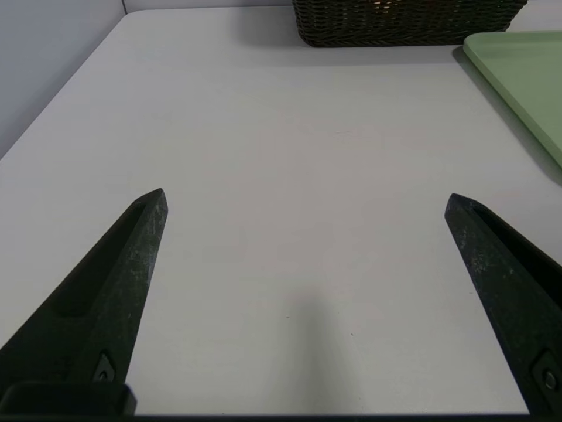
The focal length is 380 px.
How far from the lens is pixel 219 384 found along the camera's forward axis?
0.554ft

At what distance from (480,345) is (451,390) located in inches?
1.13

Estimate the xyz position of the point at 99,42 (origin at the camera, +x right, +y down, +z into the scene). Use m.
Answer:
(-0.237, -0.220, 0.487)

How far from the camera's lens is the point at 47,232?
0.239 meters

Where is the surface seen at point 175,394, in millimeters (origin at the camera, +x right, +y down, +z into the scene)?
(-47, 82, 166)

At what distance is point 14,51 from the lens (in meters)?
0.332

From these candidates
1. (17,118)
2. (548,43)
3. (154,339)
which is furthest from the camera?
(548,43)

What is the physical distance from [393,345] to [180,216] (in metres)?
0.150

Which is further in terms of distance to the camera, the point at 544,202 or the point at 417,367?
the point at 544,202

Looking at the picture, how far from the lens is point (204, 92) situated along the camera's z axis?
368 mm

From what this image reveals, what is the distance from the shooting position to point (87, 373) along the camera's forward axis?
0.220ft

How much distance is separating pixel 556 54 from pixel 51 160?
50.6 cm

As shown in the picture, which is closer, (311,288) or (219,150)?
(311,288)

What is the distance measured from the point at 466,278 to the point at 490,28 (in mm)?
349

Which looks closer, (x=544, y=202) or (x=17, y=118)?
(x=544, y=202)

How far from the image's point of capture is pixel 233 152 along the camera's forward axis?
0.296 metres

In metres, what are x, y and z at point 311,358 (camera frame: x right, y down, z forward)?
(0.014, 0.069, 0.177)

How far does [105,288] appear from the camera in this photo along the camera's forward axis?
7.9 centimetres

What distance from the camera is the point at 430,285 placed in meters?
0.204

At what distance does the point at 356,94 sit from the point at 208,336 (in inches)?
10.49

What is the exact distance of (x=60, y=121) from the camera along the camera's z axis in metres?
0.336

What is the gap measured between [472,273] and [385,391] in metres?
0.085

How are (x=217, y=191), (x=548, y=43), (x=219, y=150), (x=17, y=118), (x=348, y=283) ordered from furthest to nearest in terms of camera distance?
(x=548, y=43), (x=17, y=118), (x=219, y=150), (x=217, y=191), (x=348, y=283)
